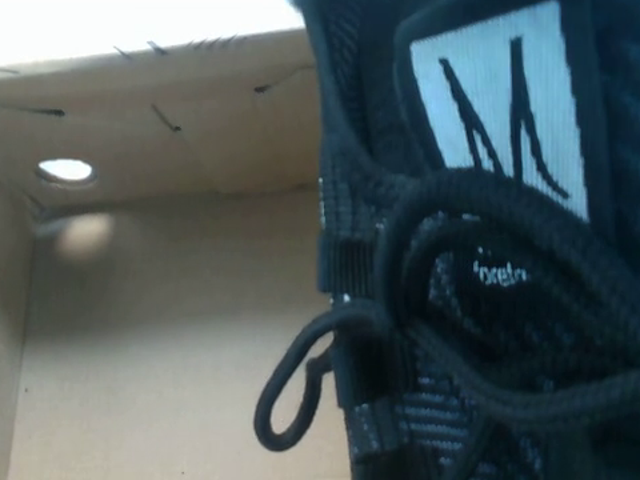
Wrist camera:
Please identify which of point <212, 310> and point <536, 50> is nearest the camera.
Point <536, 50> is closer.
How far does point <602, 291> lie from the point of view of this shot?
Roughly 0.084 metres from the viewpoint.
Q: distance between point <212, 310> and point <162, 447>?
Looks like 0.069 metres.
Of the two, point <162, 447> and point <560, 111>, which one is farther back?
It would be point <162, 447>.
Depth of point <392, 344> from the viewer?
Roughly 0.115 metres from the viewpoint.
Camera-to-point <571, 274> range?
I'd estimate 0.088 metres.
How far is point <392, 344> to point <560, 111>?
Around 0.041 metres, point to point.
